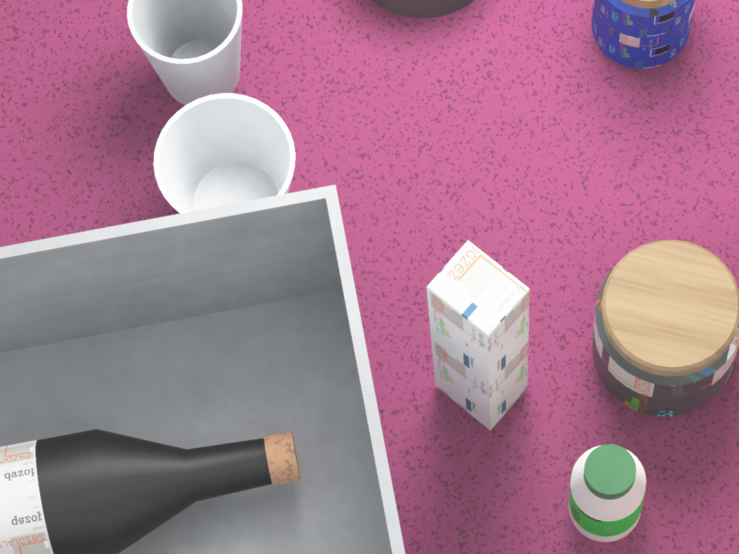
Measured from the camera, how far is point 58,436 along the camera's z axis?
1638mm

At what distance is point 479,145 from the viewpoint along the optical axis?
1744 mm

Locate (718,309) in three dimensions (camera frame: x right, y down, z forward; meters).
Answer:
(0.205, 0.019, 1.604)

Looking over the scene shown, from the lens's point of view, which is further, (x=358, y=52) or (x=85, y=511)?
(x=358, y=52)

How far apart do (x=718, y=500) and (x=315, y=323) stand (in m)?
0.272

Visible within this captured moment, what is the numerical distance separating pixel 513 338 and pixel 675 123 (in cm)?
25.4

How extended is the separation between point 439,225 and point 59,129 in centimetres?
25.4

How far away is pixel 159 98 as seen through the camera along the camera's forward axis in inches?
69.49

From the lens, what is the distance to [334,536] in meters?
1.665

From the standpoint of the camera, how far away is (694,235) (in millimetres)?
1718

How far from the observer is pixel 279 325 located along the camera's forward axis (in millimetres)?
1709

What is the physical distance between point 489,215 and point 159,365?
0.750 ft

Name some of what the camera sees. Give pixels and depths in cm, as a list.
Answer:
- bottle (606,492): 157.5 cm

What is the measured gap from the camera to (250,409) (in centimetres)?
169.3

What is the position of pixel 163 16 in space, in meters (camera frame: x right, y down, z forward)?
(-0.130, -0.165, 1.730)

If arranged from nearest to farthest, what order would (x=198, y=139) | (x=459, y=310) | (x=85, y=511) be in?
(x=459, y=310), (x=85, y=511), (x=198, y=139)

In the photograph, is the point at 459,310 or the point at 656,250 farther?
the point at 656,250

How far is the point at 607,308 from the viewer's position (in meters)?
1.607
